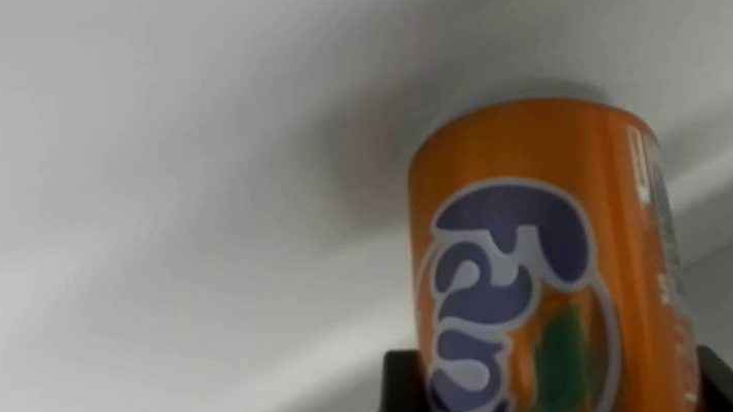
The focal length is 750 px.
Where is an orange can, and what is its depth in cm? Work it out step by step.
Position in the image: (556, 343)
Edge pixels: (421, 350), (685, 314)
Size in the image = √((685 - 421)² + (350 - 314)²) = 266 px
True size ≈ 5.1 cm
Depth = focal length × true size / size in the image = 750 × 5.1 / 266 = 14.4 cm
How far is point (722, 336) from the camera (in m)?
0.326
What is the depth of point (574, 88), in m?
0.173
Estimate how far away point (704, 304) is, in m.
0.332
